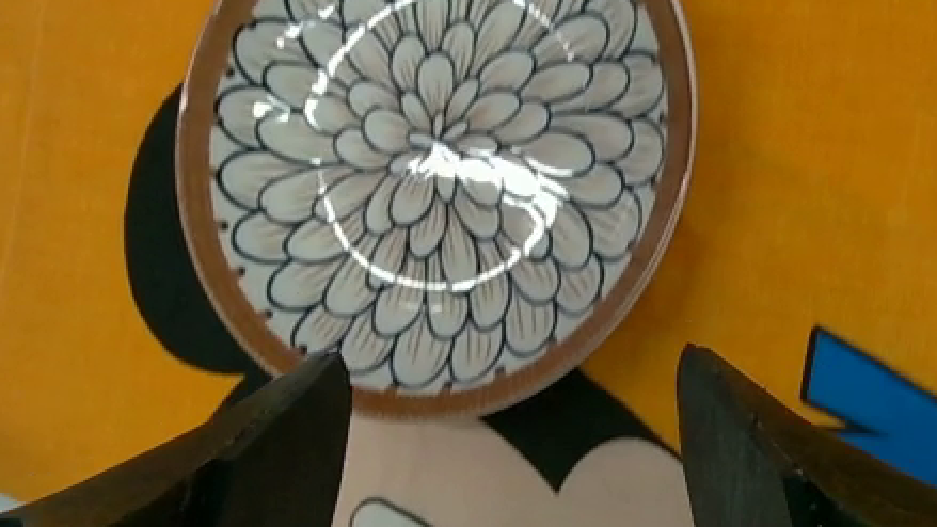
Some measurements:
- Do you see a plate anywhere? Answer yes or no.
- Yes.
